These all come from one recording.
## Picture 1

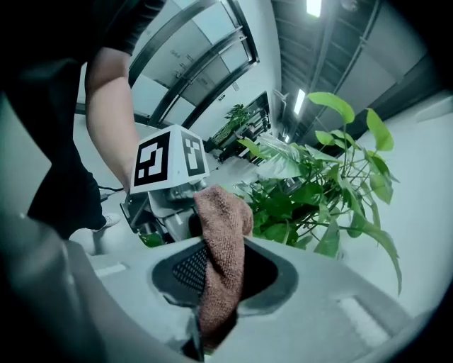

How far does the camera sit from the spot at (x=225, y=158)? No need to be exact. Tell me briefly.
Roughly 3.6 m from the viewpoint.

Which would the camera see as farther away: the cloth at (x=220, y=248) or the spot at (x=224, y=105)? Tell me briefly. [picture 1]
I think the spot at (x=224, y=105).

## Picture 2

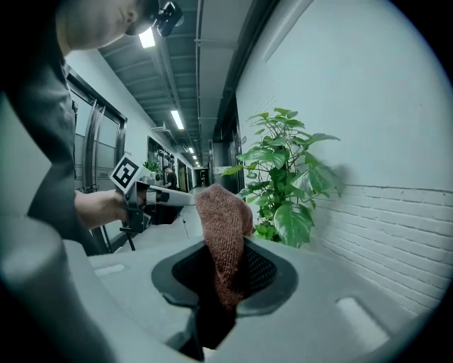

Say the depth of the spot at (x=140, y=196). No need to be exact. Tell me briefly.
About 0.2 m.

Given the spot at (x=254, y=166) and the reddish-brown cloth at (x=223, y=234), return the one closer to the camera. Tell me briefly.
The reddish-brown cloth at (x=223, y=234) is closest.

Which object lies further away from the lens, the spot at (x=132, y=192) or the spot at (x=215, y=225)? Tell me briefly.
My answer is the spot at (x=132, y=192).

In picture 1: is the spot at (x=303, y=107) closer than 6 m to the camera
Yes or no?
yes

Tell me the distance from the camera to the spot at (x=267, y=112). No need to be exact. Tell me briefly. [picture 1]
The spot at (x=267, y=112) sits about 3.6 m away.

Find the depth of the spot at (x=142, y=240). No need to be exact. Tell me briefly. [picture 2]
About 1.7 m from the camera.

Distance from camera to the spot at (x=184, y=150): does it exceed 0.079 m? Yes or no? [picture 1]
yes

